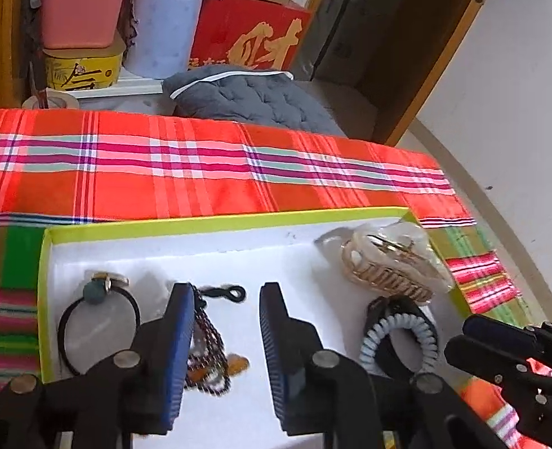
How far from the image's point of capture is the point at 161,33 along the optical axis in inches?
29.19

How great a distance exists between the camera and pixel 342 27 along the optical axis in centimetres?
163.1

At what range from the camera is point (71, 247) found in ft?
0.539

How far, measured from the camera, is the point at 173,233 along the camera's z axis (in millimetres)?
194

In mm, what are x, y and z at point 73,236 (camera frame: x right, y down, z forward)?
(-107, 8, 161)

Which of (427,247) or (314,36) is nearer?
(427,247)

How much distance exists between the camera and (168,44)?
777 mm

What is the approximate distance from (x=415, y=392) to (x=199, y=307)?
133mm

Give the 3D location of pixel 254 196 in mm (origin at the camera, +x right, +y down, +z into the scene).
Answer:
(-17, -22, 276)

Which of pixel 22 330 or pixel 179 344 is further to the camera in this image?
pixel 22 330

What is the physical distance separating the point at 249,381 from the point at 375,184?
255 millimetres

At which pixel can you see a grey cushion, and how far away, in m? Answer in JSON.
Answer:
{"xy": [250, 94], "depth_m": 0.805}

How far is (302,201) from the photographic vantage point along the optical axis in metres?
0.295

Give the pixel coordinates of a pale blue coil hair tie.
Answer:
(400, 339)

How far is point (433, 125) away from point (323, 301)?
1.974 metres

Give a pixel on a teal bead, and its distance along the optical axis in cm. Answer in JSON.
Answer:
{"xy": [94, 292], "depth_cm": 16.1}

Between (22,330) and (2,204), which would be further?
(2,204)

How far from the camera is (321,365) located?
3.15 inches

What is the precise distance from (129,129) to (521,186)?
1850 mm

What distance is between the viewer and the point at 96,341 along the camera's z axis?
15.4 centimetres
